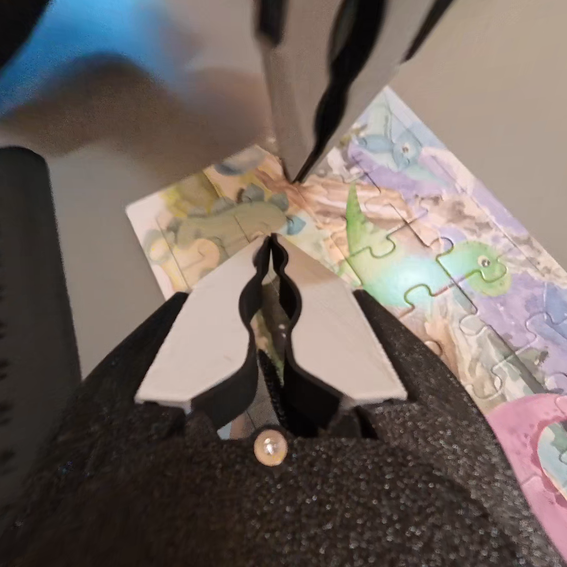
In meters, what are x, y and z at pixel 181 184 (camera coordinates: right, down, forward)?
(-0.072, -0.070, 0.194)

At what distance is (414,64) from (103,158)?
0.252 meters

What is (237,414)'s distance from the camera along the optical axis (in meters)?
0.077

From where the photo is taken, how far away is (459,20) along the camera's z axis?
0.756 feet

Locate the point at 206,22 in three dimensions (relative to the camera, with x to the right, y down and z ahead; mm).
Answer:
(-69, -233, 236)

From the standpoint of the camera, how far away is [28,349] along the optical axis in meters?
0.149

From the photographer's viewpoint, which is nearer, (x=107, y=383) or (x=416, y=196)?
(x=107, y=383)

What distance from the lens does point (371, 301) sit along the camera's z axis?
93mm

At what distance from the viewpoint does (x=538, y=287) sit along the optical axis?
17.2 cm

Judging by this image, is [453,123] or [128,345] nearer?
[128,345]

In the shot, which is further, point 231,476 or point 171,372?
point 171,372

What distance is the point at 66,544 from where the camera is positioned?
4.2 centimetres

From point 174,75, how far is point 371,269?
8.70 inches

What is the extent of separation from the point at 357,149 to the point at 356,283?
0.327 ft

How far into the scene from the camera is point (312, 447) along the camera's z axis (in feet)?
0.176

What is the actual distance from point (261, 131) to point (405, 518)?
0.723 ft

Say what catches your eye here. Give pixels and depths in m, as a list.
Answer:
- jigsaw puzzle (412, 257): 0.178 m
- desk (522, 74): 0.214 m

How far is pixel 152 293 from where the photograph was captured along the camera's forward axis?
0.175m
